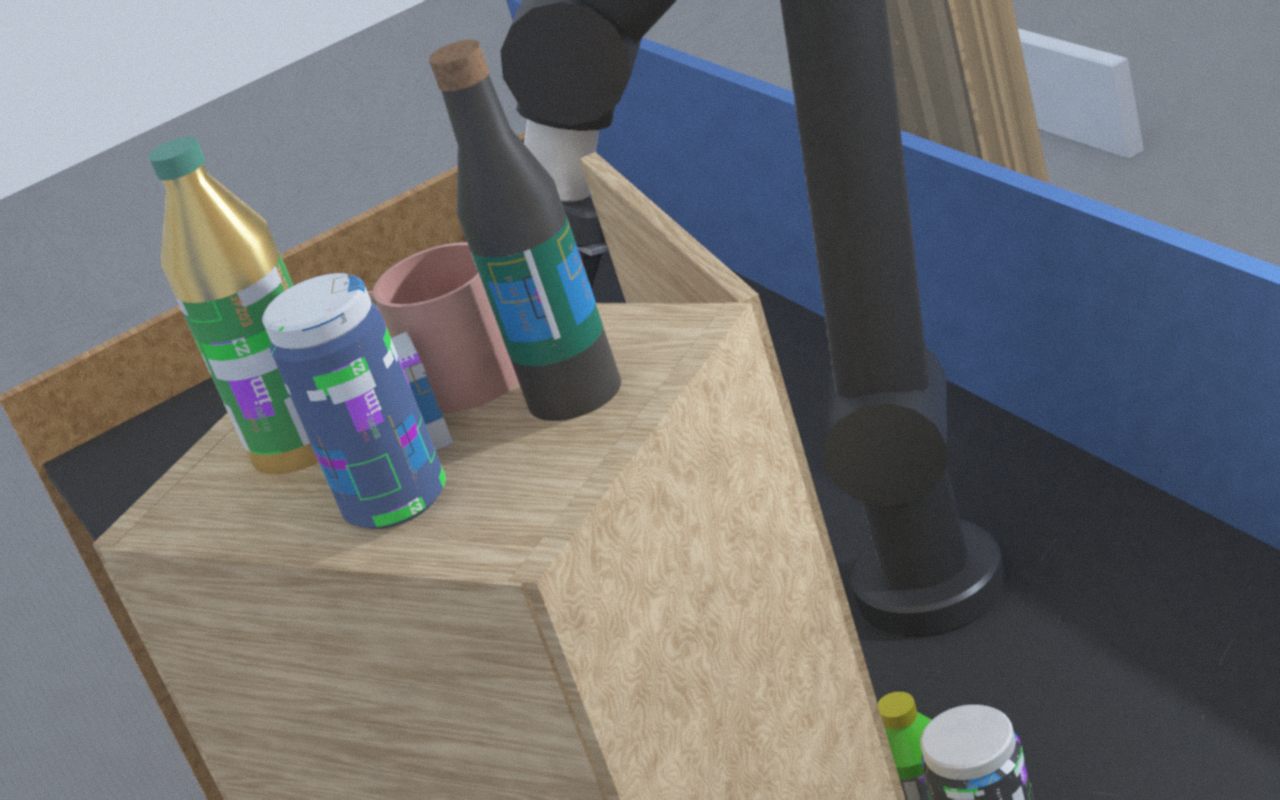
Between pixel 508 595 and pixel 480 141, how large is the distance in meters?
0.257

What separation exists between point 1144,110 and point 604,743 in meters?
3.276

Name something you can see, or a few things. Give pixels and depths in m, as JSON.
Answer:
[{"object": "jar", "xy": [974, 756], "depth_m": 1.532}, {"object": "bottle", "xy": [230, 302], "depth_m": 1.218}]

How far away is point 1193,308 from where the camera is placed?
1802 millimetres

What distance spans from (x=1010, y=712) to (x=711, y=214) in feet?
3.260

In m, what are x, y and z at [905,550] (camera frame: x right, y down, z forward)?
(0.244, 0.139, 1.890)

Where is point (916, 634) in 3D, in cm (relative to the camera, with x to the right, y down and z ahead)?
(25.6, 21.7, 190.4)

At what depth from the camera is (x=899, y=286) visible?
1.755 m

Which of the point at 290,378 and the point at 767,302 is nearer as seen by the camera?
the point at 290,378

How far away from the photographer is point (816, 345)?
2.415m

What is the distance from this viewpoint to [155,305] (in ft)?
15.587

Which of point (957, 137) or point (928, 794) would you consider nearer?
point (928, 794)

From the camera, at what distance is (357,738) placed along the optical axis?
1.256 meters

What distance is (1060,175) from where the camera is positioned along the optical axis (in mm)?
4031

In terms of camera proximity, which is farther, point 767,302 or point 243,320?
point 767,302

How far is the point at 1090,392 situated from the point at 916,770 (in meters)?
0.539

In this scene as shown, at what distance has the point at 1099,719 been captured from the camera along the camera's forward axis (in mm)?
1748

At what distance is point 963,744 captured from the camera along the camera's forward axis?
1.546m
